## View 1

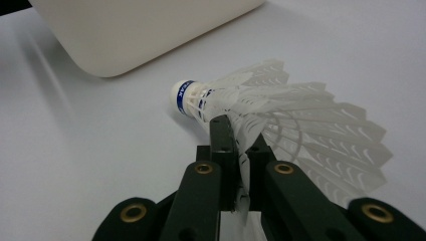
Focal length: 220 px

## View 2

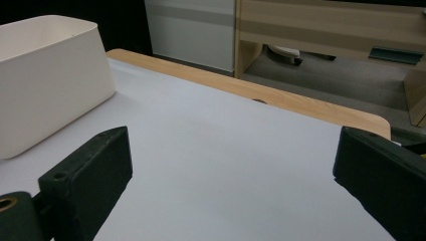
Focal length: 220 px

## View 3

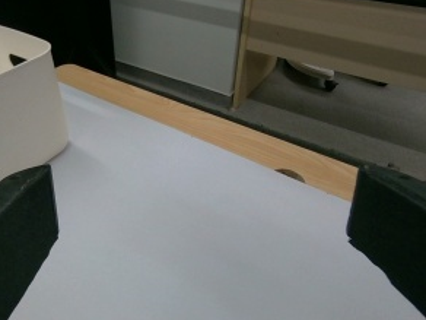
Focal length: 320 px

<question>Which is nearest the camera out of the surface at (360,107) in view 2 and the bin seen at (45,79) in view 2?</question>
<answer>the bin seen at (45,79) in view 2</answer>
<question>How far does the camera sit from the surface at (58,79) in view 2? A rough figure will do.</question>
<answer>about 14 inches</answer>
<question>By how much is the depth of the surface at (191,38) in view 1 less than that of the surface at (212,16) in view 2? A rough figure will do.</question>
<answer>49 inches</answer>
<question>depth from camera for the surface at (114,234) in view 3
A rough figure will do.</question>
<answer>about 13 inches</answer>
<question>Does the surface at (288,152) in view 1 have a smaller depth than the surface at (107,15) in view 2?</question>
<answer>yes</answer>
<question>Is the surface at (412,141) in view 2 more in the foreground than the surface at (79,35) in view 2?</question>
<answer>no</answer>
